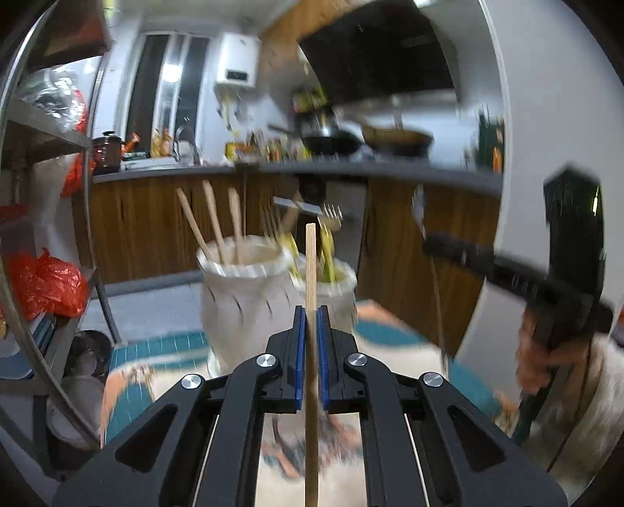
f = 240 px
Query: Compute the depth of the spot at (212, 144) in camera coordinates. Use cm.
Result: It's 179 cm away.
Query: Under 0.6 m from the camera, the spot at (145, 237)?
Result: No
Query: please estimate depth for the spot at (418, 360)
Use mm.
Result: 290 mm, roughly.
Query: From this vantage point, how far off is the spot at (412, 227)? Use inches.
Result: Looks like 24 in.
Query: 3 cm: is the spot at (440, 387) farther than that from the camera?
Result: Yes
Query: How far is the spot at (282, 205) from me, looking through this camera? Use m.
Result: The spot at (282, 205) sits about 1.08 m away.
